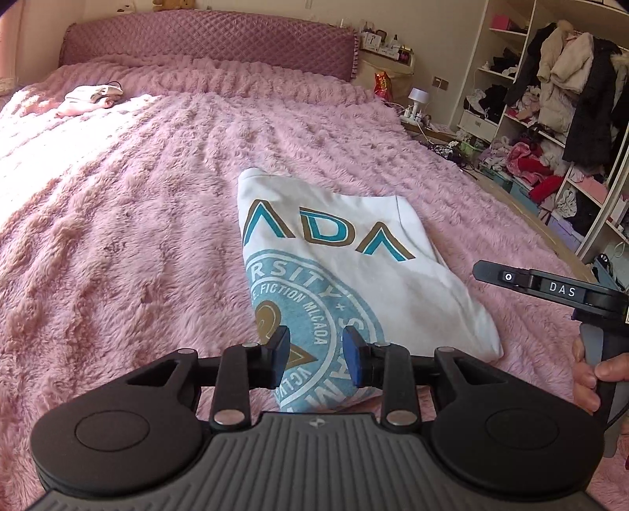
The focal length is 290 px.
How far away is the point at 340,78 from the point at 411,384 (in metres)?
2.030

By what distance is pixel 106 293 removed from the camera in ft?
0.757

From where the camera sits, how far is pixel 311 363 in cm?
19.9

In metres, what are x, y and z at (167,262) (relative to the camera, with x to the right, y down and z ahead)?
(-0.157, 0.000, 0.286)

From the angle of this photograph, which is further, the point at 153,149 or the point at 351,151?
the point at 351,151

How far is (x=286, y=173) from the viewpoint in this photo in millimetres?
522

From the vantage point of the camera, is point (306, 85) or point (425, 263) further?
point (306, 85)

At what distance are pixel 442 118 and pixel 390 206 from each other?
2.509 meters

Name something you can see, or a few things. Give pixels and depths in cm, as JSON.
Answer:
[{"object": "folded white shirt", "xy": [354, 267], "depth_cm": 30.5}, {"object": "quilted headboard", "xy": [208, 42], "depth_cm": 133.1}, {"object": "pink furry bedspread", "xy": [137, 236], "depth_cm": 30.3}]

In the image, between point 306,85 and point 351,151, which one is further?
point 306,85

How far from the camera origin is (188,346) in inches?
8.53

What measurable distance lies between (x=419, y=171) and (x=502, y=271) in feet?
1.923

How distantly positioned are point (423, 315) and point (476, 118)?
2.694 meters

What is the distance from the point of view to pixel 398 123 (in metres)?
1.238

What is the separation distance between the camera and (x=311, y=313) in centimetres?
23.6

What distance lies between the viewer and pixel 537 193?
1.555 metres

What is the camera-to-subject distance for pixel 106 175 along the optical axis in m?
0.398

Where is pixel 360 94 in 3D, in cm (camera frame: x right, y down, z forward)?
(24.4, -90.5, 138.6)
